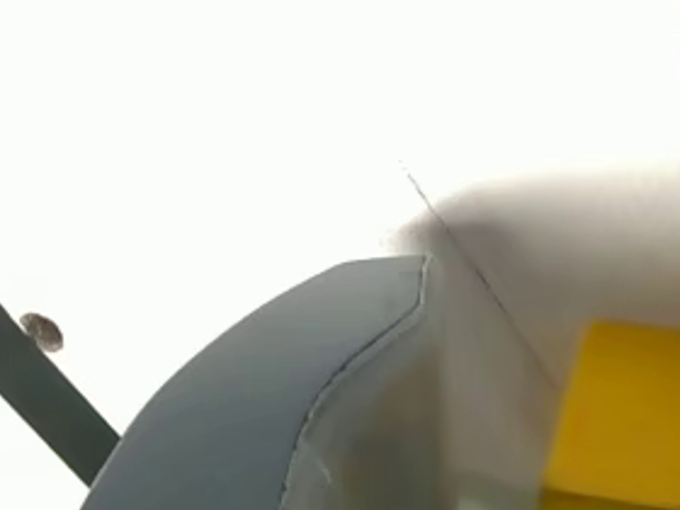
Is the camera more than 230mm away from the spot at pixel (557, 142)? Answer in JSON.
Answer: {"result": false}
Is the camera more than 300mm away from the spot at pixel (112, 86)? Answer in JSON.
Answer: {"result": false}
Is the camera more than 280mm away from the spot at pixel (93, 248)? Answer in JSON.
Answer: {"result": false}
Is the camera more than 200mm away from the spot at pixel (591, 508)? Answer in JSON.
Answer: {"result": false}
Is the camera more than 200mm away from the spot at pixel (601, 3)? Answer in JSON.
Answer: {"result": false}
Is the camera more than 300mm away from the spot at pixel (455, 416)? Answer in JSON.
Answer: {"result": false}
